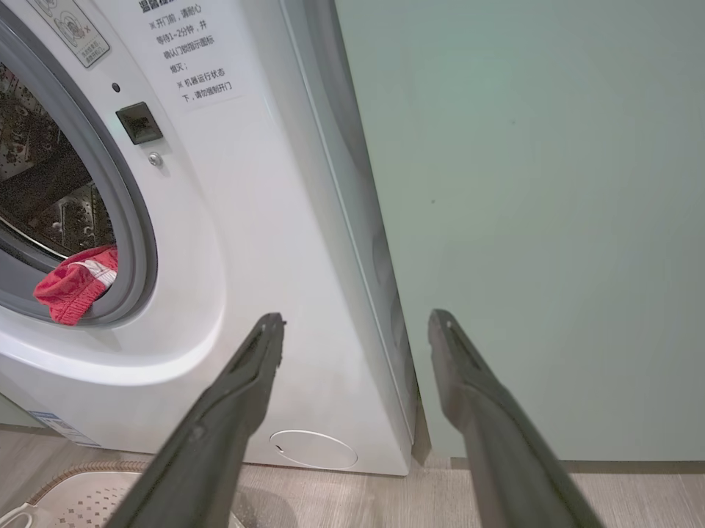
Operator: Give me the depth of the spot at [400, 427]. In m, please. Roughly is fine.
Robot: 0.40
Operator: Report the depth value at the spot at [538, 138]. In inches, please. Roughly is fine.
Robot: 7
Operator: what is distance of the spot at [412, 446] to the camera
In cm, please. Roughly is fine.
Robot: 49
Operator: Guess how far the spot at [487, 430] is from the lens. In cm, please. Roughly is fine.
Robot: 7
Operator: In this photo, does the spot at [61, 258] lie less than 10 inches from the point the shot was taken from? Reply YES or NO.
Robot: NO
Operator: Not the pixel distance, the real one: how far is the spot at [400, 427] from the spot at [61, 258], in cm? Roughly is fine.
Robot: 46
